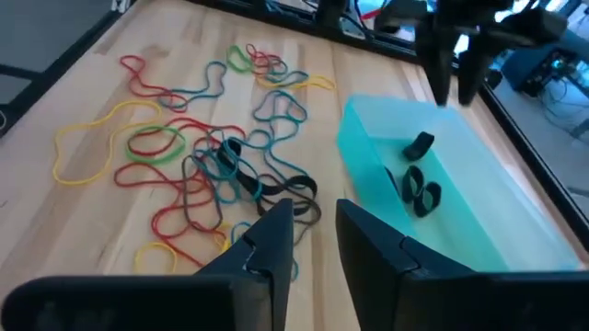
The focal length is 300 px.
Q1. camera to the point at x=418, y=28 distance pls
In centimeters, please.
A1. 31.0 centimeters.

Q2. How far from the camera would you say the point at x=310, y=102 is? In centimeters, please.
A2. 46.7 centimeters.

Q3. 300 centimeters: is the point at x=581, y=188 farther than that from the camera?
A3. Nope.

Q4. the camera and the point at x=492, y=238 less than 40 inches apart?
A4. Yep.

